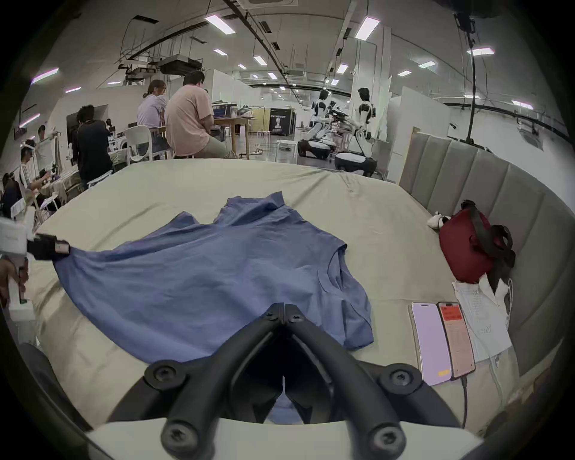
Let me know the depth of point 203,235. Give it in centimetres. 32.6
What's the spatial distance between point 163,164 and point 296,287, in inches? 42.9
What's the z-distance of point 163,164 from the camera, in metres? 0.821
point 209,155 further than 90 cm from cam yes
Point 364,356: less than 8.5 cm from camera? no
